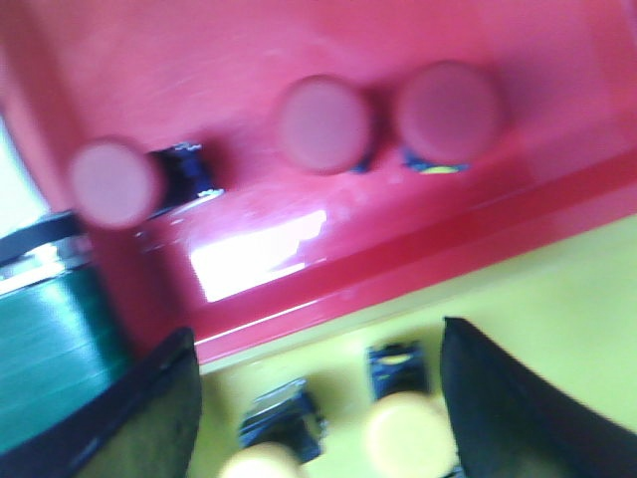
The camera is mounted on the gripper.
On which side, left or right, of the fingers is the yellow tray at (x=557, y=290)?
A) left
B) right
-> B
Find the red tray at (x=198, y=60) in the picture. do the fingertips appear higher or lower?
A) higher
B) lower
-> B
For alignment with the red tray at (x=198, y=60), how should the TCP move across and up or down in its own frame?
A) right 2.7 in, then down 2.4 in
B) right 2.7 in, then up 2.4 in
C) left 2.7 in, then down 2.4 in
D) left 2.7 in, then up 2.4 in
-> D
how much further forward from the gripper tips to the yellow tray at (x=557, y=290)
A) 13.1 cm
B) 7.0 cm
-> A
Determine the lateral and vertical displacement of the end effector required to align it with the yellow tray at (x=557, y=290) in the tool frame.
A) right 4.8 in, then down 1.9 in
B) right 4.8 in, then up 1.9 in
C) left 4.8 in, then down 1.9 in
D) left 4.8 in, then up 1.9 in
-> A
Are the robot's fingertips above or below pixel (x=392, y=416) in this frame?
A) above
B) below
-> A
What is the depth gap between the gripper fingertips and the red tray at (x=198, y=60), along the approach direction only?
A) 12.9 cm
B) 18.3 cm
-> B
